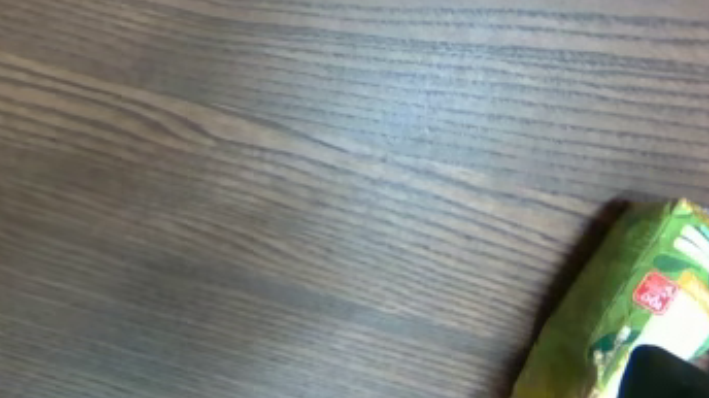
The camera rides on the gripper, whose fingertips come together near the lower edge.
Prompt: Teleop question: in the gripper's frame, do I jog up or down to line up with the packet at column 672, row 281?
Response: down

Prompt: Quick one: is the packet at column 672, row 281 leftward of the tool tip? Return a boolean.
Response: false

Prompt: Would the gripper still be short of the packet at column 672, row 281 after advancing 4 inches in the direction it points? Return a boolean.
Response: true

